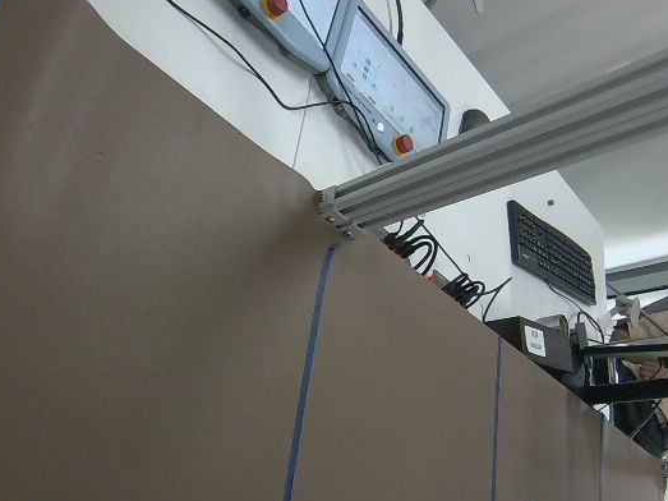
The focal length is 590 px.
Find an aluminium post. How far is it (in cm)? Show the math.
Position in the image: (505, 148)
Endpoints: (497, 119), (521, 180)
Size in pixels = √((521 - 497)² + (180 - 119)²) = 66 px
Actual size ≈ 6.1 cm
Distance from the camera = focal length · actual size / size in pixels = 590 · 6.1 / 66 = 54.5 cm
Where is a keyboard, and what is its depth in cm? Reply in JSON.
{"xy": [549, 251], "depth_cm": 138.9}
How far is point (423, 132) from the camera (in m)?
1.038
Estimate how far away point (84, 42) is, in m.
0.498
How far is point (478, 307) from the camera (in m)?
1.119
